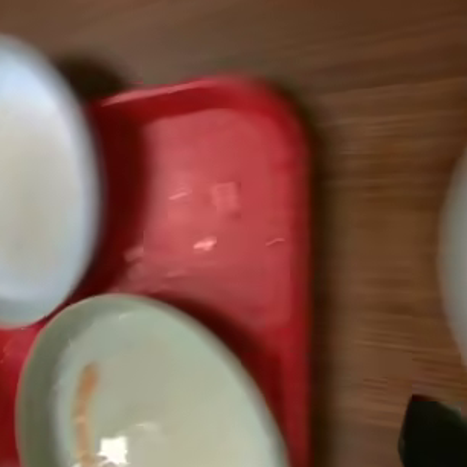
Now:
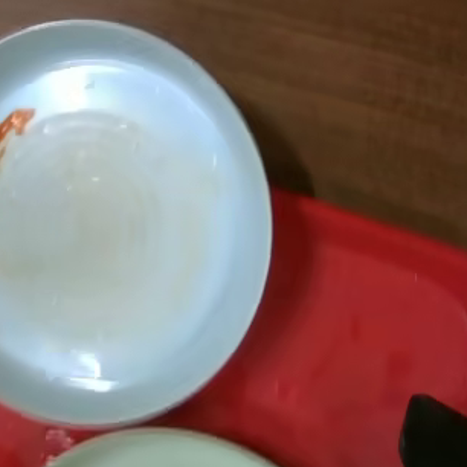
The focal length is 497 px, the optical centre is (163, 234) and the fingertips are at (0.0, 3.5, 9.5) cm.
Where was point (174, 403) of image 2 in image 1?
[72, 275]
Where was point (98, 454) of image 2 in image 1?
[60, 337]
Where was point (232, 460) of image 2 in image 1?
[140, 311]
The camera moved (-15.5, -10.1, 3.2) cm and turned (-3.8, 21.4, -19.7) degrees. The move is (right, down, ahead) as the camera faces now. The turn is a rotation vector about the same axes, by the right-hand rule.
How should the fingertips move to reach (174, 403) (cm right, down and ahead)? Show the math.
Same point in image 1: (72, 275)
Lens distortion: small
Corrected for the turn = (72, 275) rotated by (3.8, -21.4, 19.7) degrees = (-145, 172)
Parallax in x = -145 - 174 = -319 px
Pixels from centre = -145 - 163 = -308 px
Depth = (focal length · move right - pixels from centre · move ahead) / parallax = (497 · (-15.5) - (-308) · 3.2) / (-319) = (-7703.5 - (-985.6)) / (-319) = -6717.9 / (-319) = 21.1 cm
Right of the camera = (x - centre x) · depth / focal length = (174 - 163) · 21.1 / 497 = 0.5 cm
Down from the camera = (y - centre y) · depth / focal length = (403 - 234) · 21.1 / 497 = 7.2 cm
From the fingertips = (right, down, depth) - fingertips = (0.5, 7.2, 21.1) - (0.0, 3.5, 9.5) = (0.5, 3.7, 11.6) cm
Is that point where the fingertips would close? no
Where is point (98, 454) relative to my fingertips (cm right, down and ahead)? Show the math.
Same point in image 1: (60, 337)
Lens distortion: small
Corrected for the turn = (60, 337) rotated by (3.8, -21.4, 19.7) degrees = (-185, 236)
Parallax in x = -185 - 98 = -283 px
Pixels from centre = -185 - 163 = -348 px
Depth = (focal length · move right - pixels from centre · move ahead) / parallax = (497 · (-15.5) - (-348) · 3.2) / (-283) = (-7703.5 - (-1113.6)) / (-283) = -6589.9 / (-283) = 23.3 cm
Right of the camera = (x - centre x) · depth / focal length = (98 - 163) · 23.3 / 497 = -3.0 cm
Down from the camera = (y - centre y) · depth / focal length = (454 - 234) · 23.3 / 497 = 10.3 cm
From the fingertips = (right, down, depth) - fingertips = (-3.0, 10.3, 23.3) - (0.0, 3.5, 9.5) = (-3.0, 6.8, 13.8) cm
Is that point where the fingertips would close? no
